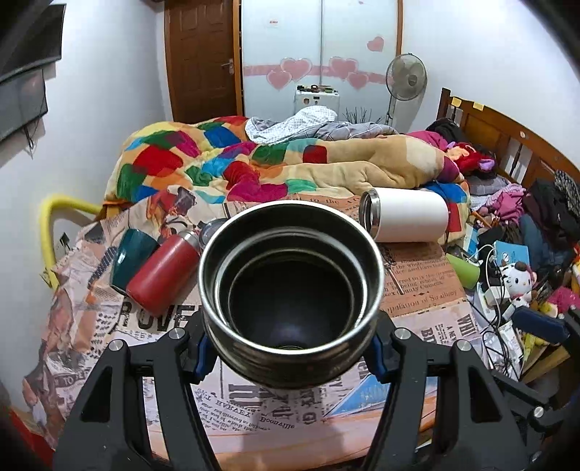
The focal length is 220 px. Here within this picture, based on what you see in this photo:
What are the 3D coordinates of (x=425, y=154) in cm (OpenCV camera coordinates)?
(44.2, -25.9, 60.0)

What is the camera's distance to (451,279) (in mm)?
285

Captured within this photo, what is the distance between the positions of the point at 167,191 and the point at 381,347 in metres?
0.56

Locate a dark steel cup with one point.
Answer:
[290,290]

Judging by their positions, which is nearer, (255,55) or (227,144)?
(227,144)

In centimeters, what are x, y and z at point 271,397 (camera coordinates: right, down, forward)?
(-2.0, 17.4, 18.9)

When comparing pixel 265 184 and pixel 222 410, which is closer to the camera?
pixel 222 410

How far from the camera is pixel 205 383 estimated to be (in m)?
0.20

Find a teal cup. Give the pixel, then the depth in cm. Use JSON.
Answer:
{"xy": [127, 261], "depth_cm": 24.6}

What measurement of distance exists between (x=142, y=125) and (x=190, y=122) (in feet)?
2.50

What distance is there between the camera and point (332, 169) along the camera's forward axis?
65.5 cm

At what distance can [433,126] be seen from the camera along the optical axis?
1168 millimetres

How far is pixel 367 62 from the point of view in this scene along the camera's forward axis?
5.193 ft

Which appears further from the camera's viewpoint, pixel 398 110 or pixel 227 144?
pixel 398 110

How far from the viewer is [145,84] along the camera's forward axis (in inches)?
62.66

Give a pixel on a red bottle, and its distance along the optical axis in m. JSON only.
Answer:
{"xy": [161, 272], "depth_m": 0.248}

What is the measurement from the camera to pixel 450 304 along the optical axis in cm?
25.5

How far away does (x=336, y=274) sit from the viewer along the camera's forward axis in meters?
0.09

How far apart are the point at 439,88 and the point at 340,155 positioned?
4.747ft

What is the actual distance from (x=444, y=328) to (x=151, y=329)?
0.40 metres
